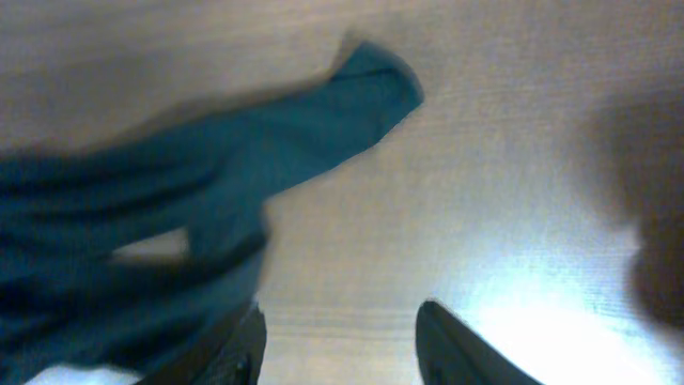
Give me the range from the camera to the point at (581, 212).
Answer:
26.6 cm
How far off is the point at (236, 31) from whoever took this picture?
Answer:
29.1 cm
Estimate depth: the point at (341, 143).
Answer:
28.3 cm
